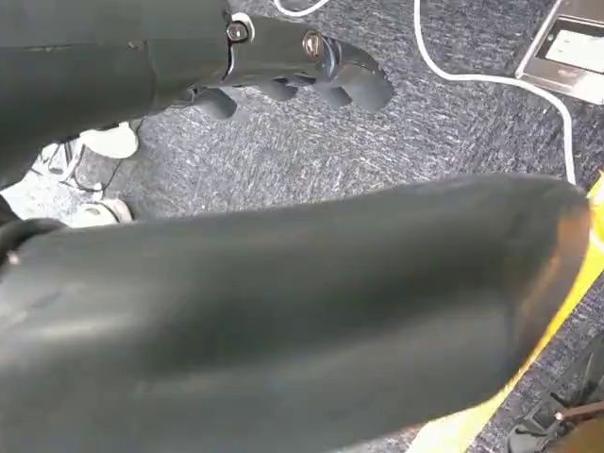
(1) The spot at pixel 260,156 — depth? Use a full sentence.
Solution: The spot at pixel 260,156 lies at roughly 82.8 cm from the camera.
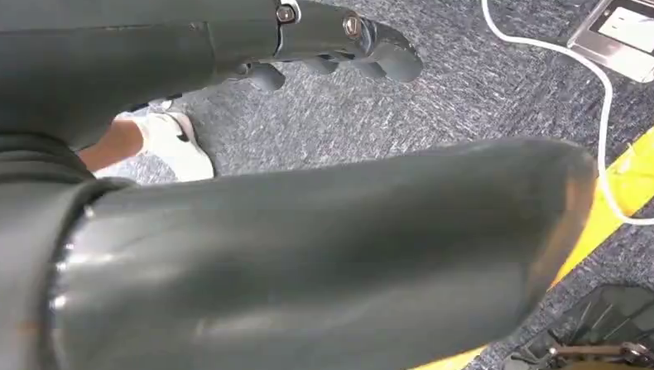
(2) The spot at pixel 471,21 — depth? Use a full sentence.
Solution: The spot at pixel 471,21 lies at roughly 60.1 cm from the camera.
